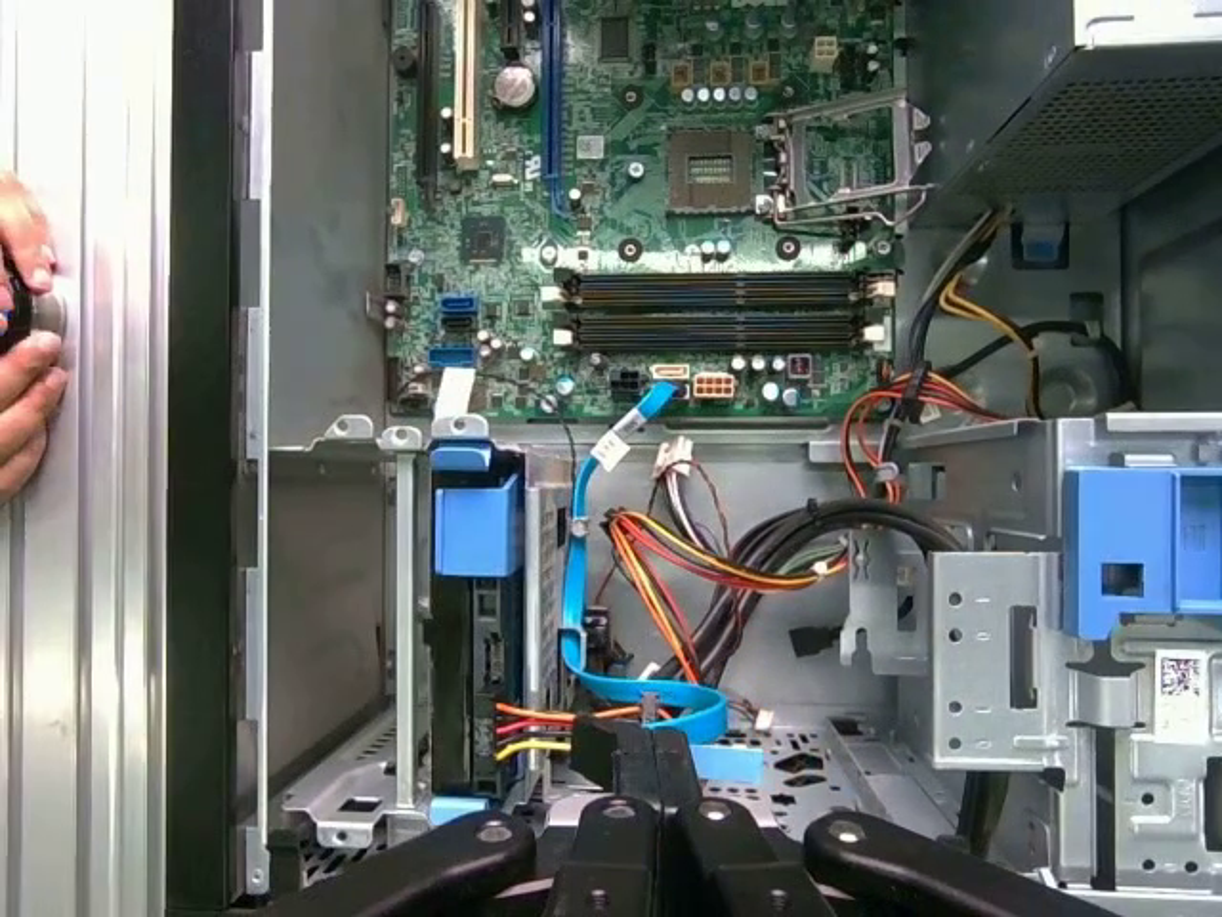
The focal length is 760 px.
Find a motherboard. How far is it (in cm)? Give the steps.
Location: (646, 190)
Edge pixels: (388, 212), (911, 212)
Span in pixels = 911 - 388 = 523 px
True span ≈ 24.5 cm
Distance = focal length · true span / span in pixels = 760 · 24.5 / 523 = 35.6 cm
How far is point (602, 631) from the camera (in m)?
0.338
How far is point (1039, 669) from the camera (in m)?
0.207
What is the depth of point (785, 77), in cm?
35.7
